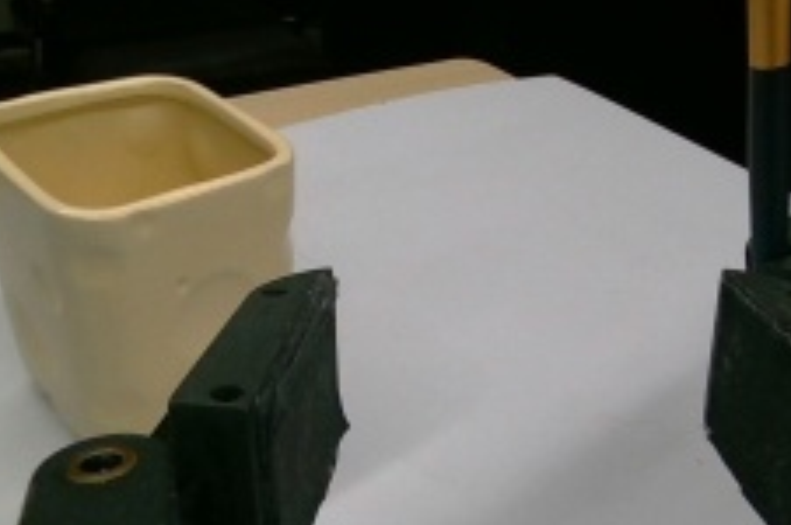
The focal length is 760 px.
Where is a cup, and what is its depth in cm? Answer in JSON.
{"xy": [134, 180], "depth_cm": 29.0}
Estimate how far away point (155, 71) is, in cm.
107.1
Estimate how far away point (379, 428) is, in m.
0.309
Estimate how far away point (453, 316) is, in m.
0.374
